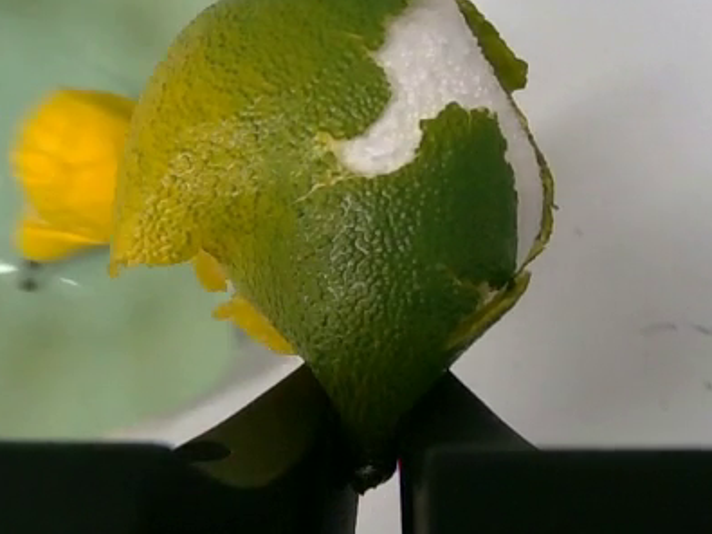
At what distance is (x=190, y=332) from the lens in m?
0.302

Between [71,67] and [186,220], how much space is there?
0.881 ft

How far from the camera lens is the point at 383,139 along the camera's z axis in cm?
8.7

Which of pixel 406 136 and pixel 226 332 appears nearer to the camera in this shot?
pixel 406 136

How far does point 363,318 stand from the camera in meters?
0.088

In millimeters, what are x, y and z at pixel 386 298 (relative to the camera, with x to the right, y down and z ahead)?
(4, 4, 87)

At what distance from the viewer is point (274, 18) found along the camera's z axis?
93 millimetres

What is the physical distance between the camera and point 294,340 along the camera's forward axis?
93 millimetres

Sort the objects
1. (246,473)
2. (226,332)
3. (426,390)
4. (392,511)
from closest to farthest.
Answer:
(246,473) → (426,390) → (226,332) → (392,511)

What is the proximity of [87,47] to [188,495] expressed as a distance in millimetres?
317

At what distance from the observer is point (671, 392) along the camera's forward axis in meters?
0.317

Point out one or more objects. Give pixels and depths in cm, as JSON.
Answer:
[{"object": "pear", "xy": [67, 172], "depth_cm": 27.7}, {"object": "yellow-green oval fruit", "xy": [332, 188], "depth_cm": 8.7}]

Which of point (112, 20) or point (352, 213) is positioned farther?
point (112, 20)

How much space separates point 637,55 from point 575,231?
0.081 meters

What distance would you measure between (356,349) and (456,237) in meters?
0.019

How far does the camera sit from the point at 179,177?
0.308 ft

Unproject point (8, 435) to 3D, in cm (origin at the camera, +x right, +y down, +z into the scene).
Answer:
(-14.2, 6.9, 30.2)

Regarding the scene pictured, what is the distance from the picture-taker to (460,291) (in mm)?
89
